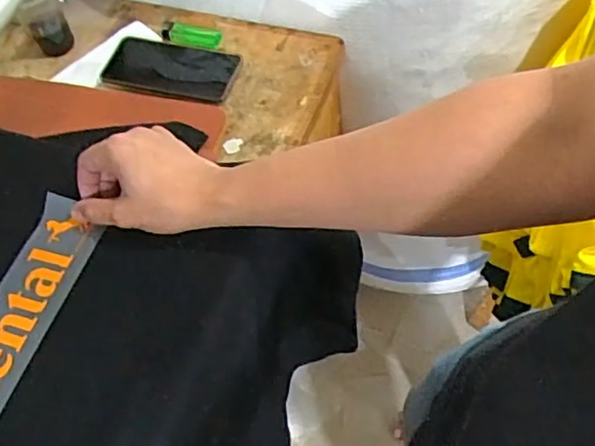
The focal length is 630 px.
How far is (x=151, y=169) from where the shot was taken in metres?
0.446

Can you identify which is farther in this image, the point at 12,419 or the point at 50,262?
the point at 50,262

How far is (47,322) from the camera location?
45.3 cm

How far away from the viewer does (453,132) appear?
1.092 ft

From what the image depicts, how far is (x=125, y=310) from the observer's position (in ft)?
1.591

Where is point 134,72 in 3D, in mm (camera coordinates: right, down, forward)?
(-198, -183, 761)

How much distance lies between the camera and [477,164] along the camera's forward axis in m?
0.334

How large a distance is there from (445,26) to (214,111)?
11.33 inches

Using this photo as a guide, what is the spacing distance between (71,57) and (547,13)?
1.912ft

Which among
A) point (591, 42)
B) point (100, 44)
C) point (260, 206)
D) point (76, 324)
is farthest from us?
point (100, 44)

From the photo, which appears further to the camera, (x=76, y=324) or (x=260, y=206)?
(x=76, y=324)

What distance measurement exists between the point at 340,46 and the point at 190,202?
1.323 feet

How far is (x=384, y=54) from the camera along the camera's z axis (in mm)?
758

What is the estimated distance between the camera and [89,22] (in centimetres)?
79.8

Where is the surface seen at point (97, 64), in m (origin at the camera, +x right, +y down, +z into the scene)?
(-0.243, -0.193, 0.761)

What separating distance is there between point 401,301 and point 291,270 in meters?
0.786

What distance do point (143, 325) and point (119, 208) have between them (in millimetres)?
97

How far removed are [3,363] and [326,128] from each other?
0.476m

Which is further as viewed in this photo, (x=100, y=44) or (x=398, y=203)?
(x=100, y=44)

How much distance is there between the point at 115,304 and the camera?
482mm

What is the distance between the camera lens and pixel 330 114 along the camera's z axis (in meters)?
0.781

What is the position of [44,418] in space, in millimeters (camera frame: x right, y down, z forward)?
(-176, 136, 434)

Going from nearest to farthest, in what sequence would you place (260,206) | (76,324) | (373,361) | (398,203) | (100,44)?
(398,203), (260,206), (76,324), (100,44), (373,361)
